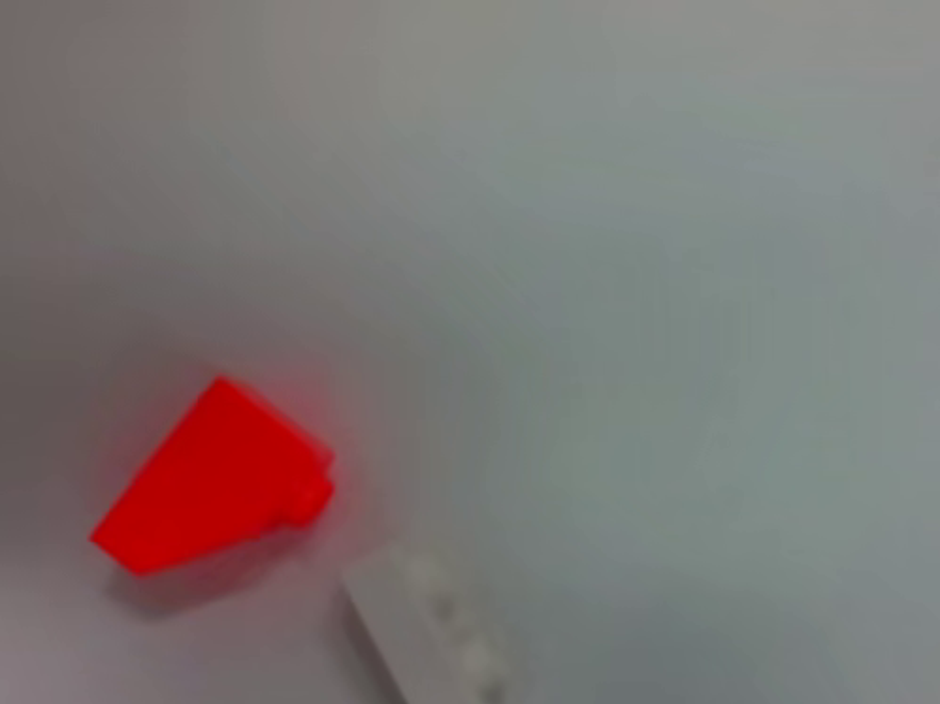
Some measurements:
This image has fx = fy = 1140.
### Figure out the length of the red block at (213,477). (Unit: cm) Round it.
3cm

### In the real world, how wide is the red block at (213,477)? (Unit: cm) Round it.
2cm

### What depth would a depth sensor at the camera report for the red block at (213,477)?
[A] 10cm
[B] 17cm
B

### distance the white block at (432,650) and the red block at (213,477)
[A] 2cm
[B] 4cm
B

